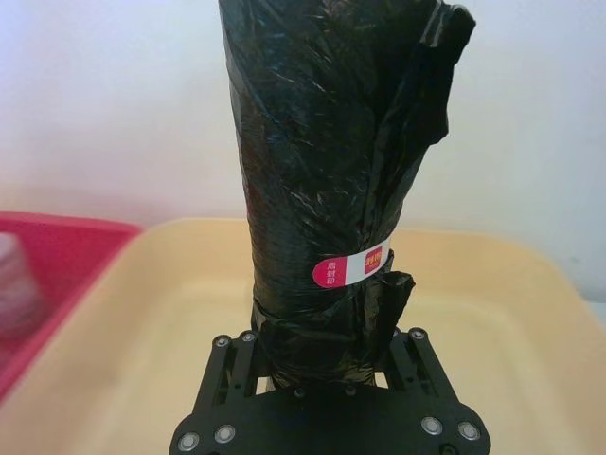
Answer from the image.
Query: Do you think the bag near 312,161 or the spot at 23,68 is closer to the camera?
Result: The bag near 312,161.
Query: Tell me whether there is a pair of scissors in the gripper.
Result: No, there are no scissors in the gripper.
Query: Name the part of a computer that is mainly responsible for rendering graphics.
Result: The graphics card (GPU)
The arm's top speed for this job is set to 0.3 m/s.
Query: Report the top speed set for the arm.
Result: The arm's top speed is set to 0.3 m/s.
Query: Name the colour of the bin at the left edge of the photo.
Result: The bin at the left edge is pinkish red.
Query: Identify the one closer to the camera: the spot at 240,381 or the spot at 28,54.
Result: The spot at 240,381.
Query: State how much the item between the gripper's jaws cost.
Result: I can't tell its price from the photo.
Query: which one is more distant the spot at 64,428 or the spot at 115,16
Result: The spot at 115,16.
